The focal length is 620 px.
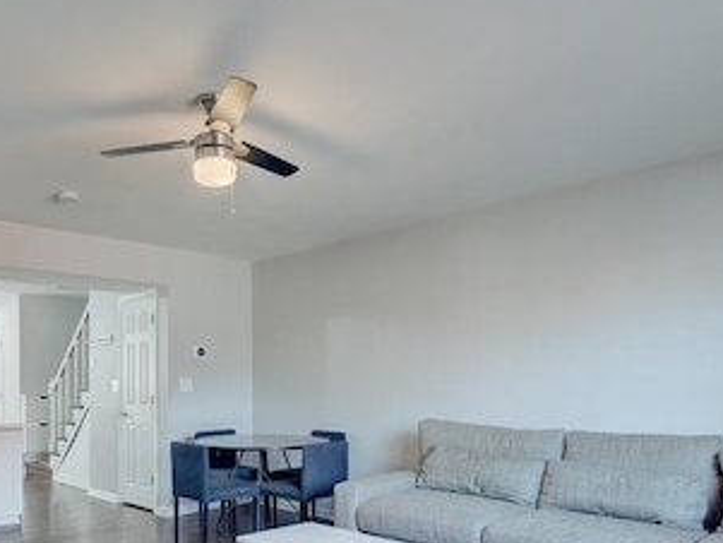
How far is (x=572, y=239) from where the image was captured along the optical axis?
4.36m

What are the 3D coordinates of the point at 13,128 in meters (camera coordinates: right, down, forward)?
(-1.72, -0.67, 3.03)

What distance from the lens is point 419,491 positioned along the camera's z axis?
3996mm

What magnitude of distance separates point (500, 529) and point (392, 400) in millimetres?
1986

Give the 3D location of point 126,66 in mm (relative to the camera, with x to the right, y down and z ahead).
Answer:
(-944, -776, 2539)

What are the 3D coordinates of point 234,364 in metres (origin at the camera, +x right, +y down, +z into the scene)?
(-1.34, 0.99, 6.19)

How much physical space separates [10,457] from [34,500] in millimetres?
1471

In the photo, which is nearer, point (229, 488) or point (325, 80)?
point (325, 80)

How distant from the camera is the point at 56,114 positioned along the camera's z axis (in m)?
2.90

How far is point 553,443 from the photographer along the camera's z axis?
3.95 m

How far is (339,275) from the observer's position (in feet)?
18.6

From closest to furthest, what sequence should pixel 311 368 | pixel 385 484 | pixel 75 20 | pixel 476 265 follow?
1. pixel 75 20
2. pixel 385 484
3. pixel 476 265
4. pixel 311 368

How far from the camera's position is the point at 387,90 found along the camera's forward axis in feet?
9.52

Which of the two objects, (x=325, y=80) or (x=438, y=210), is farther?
(x=438, y=210)

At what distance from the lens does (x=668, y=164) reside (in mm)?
4062

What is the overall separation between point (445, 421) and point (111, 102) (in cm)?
308

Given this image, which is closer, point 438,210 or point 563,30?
point 563,30

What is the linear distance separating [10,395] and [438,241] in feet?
21.0

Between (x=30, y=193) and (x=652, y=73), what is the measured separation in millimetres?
3518

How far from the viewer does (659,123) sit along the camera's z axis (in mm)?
3452

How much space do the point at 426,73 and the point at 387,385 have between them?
2929mm

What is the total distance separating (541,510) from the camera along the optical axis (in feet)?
11.6

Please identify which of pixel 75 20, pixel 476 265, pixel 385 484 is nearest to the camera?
pixel 75 20
